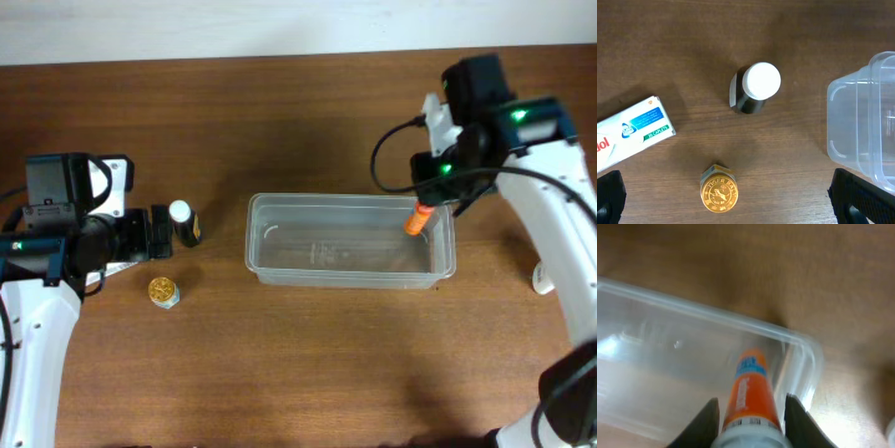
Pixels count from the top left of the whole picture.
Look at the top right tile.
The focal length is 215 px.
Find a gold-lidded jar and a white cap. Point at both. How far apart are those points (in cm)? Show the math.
Gold-lidded jar: at (720, 188), depth ≈ 22.4 cm
White cap: at (756, 86), depth ≈ 17.8 cm
Gap in the image plane ≈ 10.8 cm
Depth gap = 22.4 − 17.8 = 4.6 cm
Straight-line distance = √(gap in the image plane² + depth gap²) = √(10.8² + 4.6²) = 11.7 cm
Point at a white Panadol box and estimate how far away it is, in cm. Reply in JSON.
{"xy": [613, 147], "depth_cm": 23.7}
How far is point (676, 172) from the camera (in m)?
0.271
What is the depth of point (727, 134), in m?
0.282
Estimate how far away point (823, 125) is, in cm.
29.7
